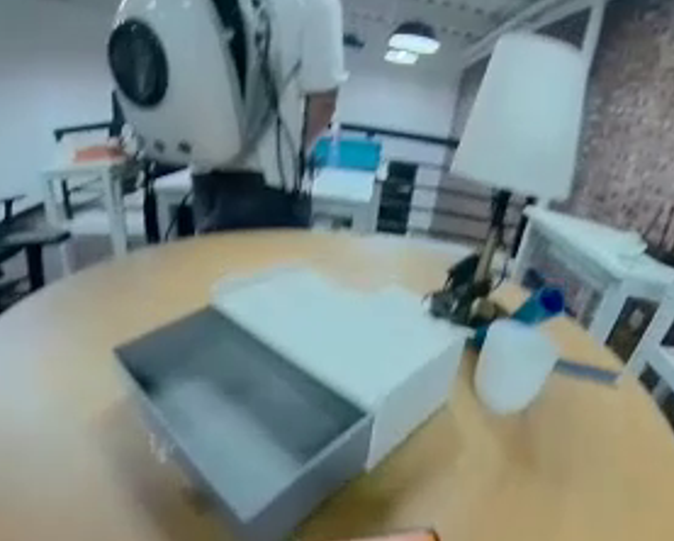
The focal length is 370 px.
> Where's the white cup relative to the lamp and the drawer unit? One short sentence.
The white cup is on the table next to the drawer unit, in front of the lamp.
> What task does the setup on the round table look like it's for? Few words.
opening or closing a drawer
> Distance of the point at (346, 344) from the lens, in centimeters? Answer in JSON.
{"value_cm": 30.6}
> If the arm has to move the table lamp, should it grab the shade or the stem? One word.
stem
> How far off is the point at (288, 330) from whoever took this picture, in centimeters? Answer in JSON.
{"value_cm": 32.6}
